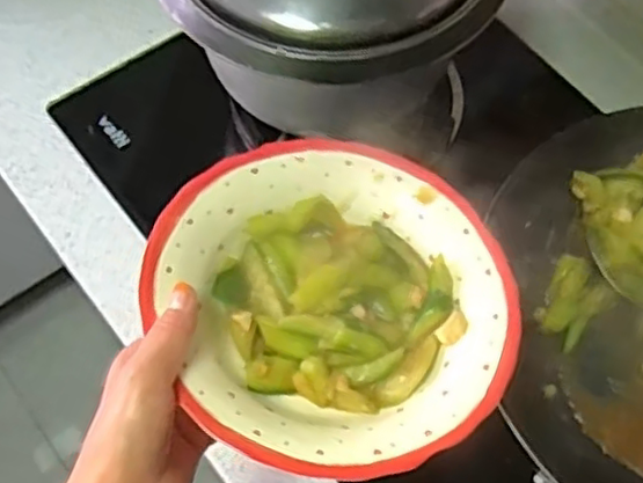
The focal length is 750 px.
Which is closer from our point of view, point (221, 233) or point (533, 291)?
point (221, 233)

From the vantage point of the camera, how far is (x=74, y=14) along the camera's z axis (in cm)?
85.6

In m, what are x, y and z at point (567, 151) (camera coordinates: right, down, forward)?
(0.187, -0.066, 0.581)

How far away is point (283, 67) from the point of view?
563mm

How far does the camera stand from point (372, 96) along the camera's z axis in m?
0.721

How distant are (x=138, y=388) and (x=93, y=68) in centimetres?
55.1

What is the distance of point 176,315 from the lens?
1.244 feet

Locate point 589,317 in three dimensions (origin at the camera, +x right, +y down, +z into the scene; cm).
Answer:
(20.8, 6.0, 57.7)

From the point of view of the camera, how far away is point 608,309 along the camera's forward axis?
0.578 m

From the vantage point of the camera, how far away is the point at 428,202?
464 mm

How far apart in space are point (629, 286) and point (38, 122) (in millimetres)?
565

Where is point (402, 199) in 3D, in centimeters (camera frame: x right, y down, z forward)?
(5.0, -2.4, 46.8)

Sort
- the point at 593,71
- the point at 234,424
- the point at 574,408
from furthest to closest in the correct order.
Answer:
1. the point at 593,71
2. the point at 574,408
3. the point at 234,424

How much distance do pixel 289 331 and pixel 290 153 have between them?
0.115 metres

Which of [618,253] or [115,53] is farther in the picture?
[115,53]

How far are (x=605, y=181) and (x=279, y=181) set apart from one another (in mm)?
274

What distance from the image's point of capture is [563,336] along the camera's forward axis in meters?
0.570

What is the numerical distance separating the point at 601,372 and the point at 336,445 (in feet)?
0.911

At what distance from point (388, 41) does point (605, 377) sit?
29.7cm

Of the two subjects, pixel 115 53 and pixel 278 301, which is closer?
pixel 278 301

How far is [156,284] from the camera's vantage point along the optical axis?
1.333 feet

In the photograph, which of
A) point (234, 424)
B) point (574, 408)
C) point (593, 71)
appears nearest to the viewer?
point (234, 424)

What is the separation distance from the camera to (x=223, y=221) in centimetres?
44.4
